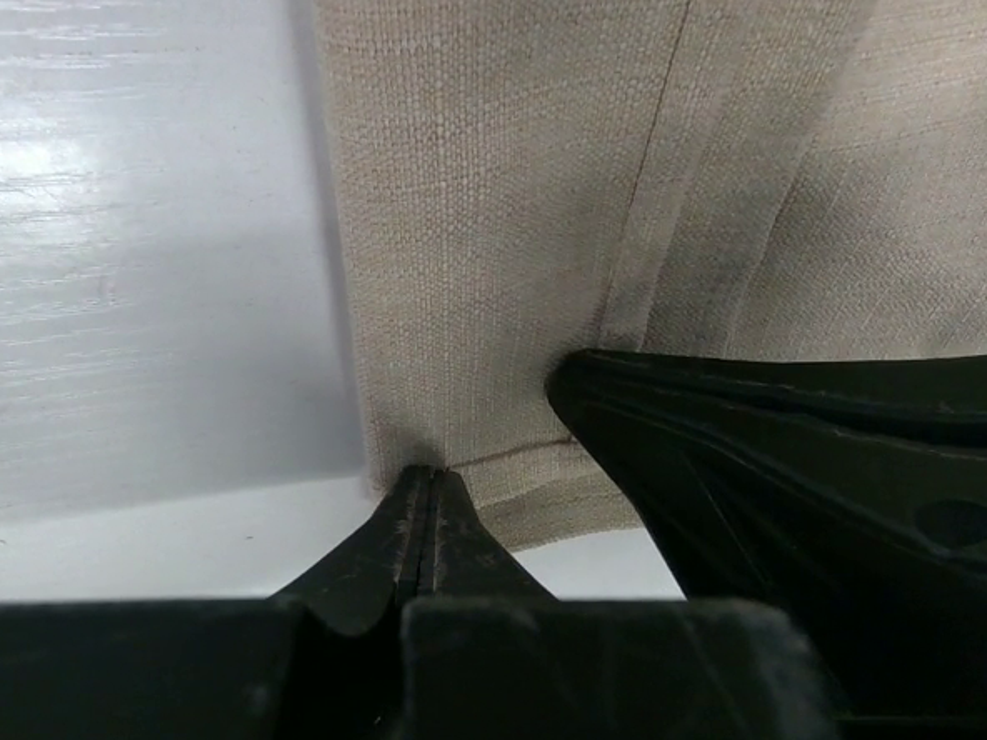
Teleop check — nudging the hand 5 centimetres forward, would it still be short of the cloth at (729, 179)? True or false?
False.

How far left/right must the TCP travel to sit in line with the cloth? Tell me briefly.
Probably 5.7 centimetres right.

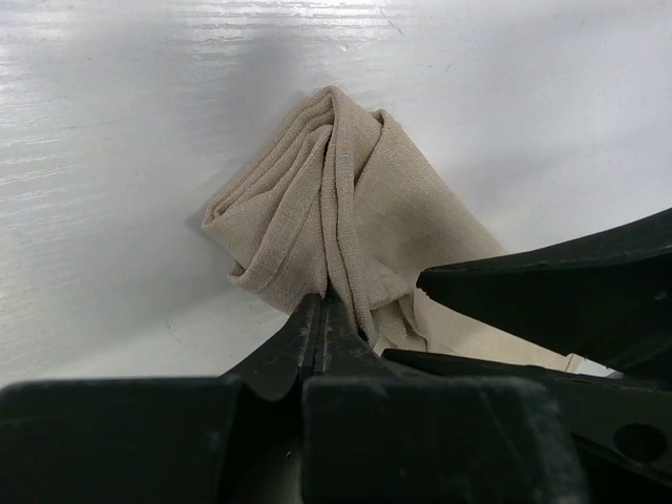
Teleop check — nudging the hand 4 centimetres forward, would it still be short of the cloth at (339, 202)? True or false?
False.

How far left/right must the TCP travel to sit in line with the cloth? Tell me briefly.
Probably 0.6 centimetres right.

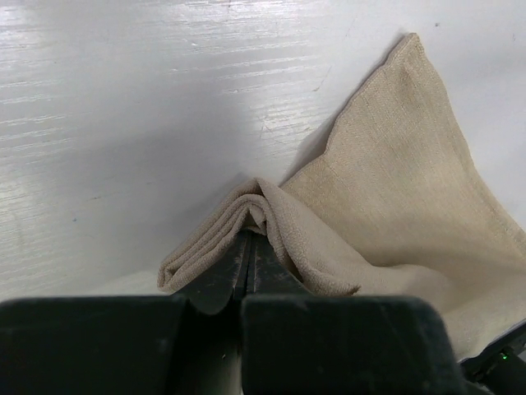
Teleop check — nudging the hand 5.2 centimetres forward, would it still be short of the cloth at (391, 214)? True or false?
False.

How far left/right must the TCP travel to sit in line with the cloth? Tell me briefly.
Probably 8.2 centimetres right.

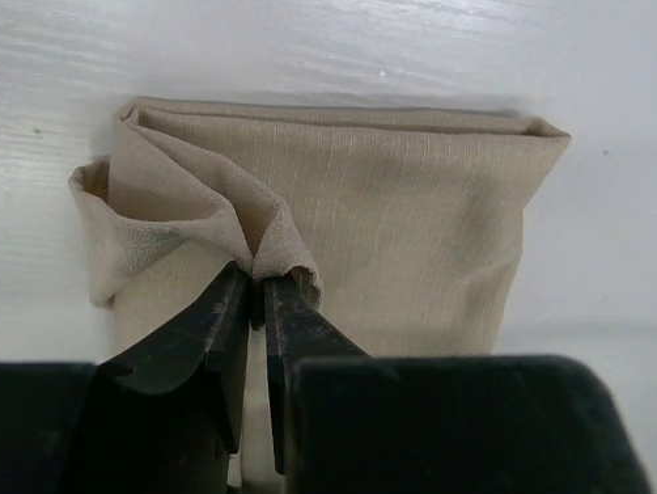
Teleop check — nudging the hand 7 centimetres forward, would it still be short of the cloth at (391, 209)? True or false?
False.

How far left/right must the TCP travel to sit in line with the cloth? Tell me briefly.
Probably 5.0 centimetres right.

